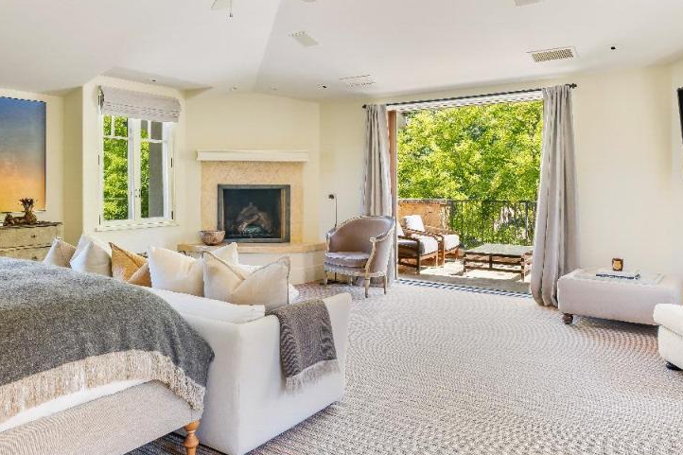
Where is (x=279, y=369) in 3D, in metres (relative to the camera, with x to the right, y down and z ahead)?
(-0.30, 0.67, 2.71)

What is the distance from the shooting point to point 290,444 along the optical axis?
9.13 feet

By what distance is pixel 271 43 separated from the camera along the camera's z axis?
567cm

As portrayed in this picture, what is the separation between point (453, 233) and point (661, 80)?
417cm

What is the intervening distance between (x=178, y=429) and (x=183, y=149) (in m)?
5.04

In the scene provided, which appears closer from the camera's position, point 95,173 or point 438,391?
point 438,391

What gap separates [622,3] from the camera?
4.58 meters

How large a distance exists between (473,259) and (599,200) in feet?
8.21

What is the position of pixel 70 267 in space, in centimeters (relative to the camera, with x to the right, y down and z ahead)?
(-175, 26, 345)

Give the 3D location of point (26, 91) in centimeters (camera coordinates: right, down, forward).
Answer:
(-340, -147, 560)

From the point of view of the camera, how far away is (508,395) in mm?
3636

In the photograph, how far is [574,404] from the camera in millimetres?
3549

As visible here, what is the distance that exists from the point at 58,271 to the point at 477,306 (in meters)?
4.67

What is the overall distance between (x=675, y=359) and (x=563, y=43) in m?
2.86

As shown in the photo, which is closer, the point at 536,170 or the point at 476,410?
the point at 476,410

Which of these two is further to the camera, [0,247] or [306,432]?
[0,247]

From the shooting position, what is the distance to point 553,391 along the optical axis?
377cm

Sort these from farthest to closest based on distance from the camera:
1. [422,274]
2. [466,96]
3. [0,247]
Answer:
[422,274], [466,96], [0,247]

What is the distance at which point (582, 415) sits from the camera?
11.1ft

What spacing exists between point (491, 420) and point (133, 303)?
6.65 feet

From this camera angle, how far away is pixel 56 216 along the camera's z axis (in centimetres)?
599

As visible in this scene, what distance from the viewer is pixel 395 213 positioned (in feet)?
24.9

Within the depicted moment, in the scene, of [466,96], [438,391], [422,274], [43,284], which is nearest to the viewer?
[43,284]
